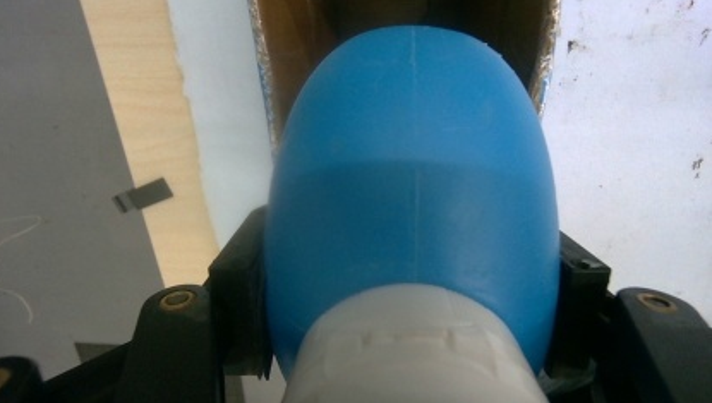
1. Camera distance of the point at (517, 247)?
About 6.9 cm from the camera.
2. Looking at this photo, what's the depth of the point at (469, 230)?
The point at (469, 230) sits about 6.6 cm away.
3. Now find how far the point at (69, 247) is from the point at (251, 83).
Looks like 126.1 cm.
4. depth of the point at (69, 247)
Somewhere near 120.0 cm.
